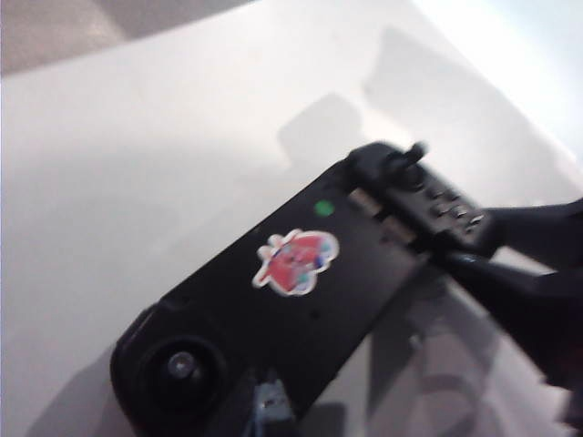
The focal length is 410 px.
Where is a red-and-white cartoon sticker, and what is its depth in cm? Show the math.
Location: (294, 259)
Edges: (259, 256), (327, 267)
Size in pixels = √((327 - 259)² + (267 - 256)²) = 69 px
True size ≈ 3.7 cm
Depth = focal length × true size / size in pixels = 410 × 3.7 / 69 = 22.0 cm
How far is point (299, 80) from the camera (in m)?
0.324
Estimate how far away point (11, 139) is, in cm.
21.8
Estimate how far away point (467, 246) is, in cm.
24.2
